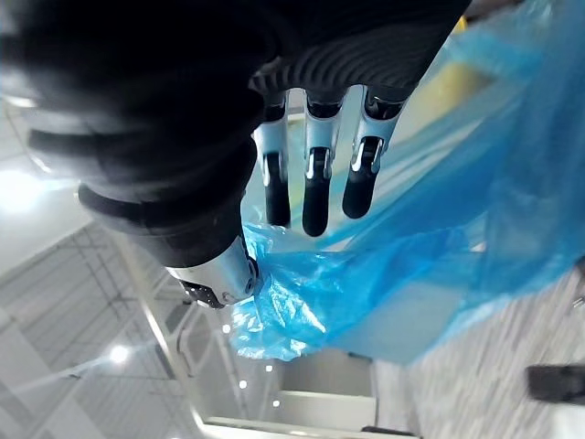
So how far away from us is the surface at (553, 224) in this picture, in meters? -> 0.116
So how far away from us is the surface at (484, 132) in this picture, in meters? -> 0.137
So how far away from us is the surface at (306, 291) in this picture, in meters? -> 0.114
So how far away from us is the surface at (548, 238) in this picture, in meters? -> 0.117
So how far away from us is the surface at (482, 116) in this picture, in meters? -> 0.165
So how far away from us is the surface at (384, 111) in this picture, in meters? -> 0.116
